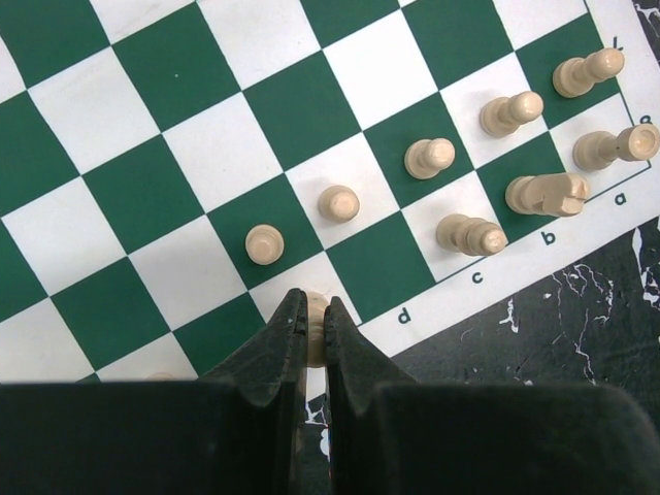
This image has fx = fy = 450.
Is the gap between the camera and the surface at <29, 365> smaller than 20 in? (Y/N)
Y.
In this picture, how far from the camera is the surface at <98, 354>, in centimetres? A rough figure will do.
About 19 cm.
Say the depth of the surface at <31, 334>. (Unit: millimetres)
About 183 mm.
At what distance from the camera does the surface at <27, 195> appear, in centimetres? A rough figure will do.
About 18 cm.
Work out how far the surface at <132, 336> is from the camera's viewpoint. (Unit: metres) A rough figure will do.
About 0.19 m.
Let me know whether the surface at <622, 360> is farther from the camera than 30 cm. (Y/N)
N.
